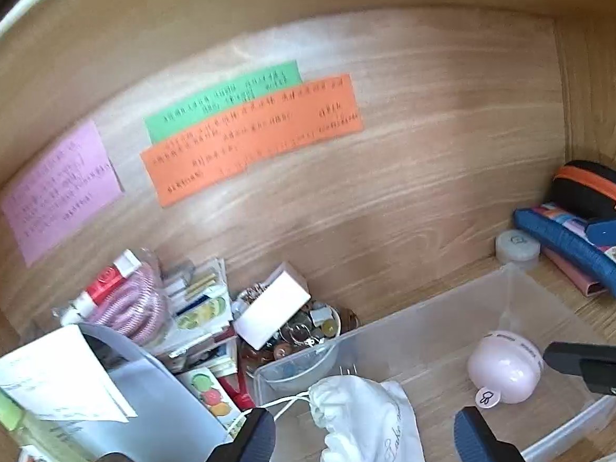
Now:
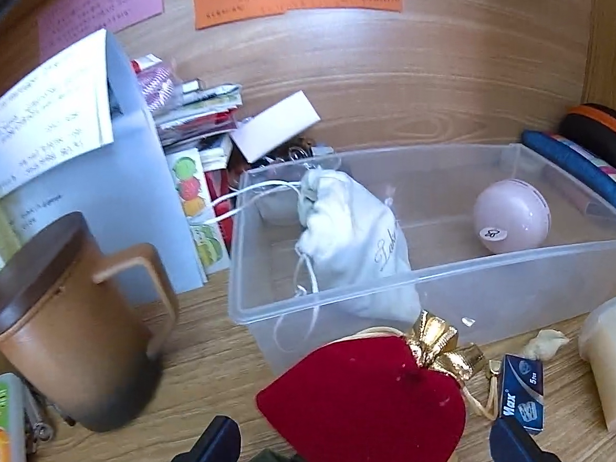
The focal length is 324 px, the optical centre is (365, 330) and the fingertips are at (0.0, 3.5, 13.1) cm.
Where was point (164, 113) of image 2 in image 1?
[163, 329]
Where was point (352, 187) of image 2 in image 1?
[354, 403]
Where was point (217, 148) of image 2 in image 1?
[224, 356]
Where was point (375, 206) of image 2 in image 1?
[378, 410]
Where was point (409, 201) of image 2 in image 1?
[411, 354]
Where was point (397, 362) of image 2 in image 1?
out of view
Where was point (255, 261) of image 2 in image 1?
out of view
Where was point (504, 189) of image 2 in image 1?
[493, 351]
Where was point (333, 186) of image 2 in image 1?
[337, 419]
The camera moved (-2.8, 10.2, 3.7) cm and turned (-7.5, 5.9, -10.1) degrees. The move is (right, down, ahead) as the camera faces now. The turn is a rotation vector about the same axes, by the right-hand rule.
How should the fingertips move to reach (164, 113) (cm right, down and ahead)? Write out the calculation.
Match in image 1: (163, 329)
Lens distortion: too large to triangulate
Depth by eye ≈ 16.0 cm
Right of the camera ≈ -14.6 cm
Down from the camera ≈ -15.8 cm
From the fingertips = (right, down, depth) - fingertips = (-14.6, -15.8, 16.0) - (0.0, 3.5, 13.1) = (-14.6, -19.3, 2.9) cm
Would closing now pinch that exact spot? no
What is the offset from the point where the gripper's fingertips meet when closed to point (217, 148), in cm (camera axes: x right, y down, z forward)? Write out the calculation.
Match in image 1: (224, 356)
Lens distortion: too large to triangulate
Depth by eye ≈ 19.2 cm
Right of the camera ≈ -10.9 cm
Down from the camera ≈ -13.4 cm
From the fingertips = (right, down, depth) - fingertips = (-10.9, -13.4, 19.2) - (0.0, 3.5, 13.1) = (-10.9, -16.9, 6.1) cm
Would closing now pinch that exact spot? no
